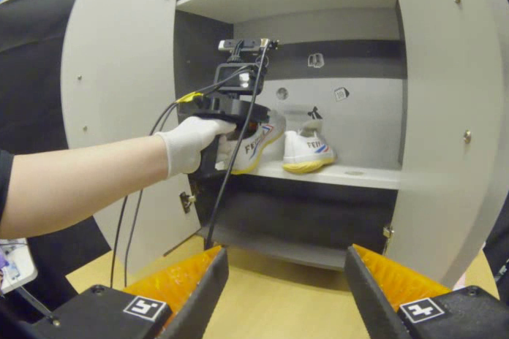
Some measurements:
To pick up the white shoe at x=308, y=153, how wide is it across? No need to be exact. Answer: 76 millimeters.
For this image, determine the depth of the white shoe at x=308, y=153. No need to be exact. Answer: 379 millimeters.
